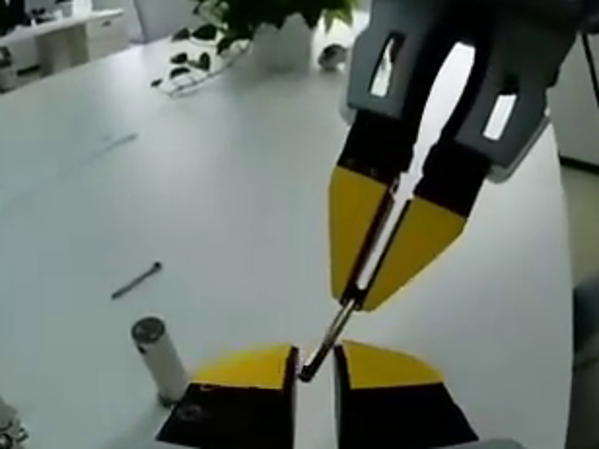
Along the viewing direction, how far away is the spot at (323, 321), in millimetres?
288

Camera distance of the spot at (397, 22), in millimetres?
138

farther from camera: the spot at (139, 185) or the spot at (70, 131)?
spot at (70, 131)

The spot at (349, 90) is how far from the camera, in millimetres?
144

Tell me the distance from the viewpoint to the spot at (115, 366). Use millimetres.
249

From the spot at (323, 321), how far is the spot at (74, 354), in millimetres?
180

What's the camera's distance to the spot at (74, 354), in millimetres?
252

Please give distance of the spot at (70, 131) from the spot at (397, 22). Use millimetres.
622

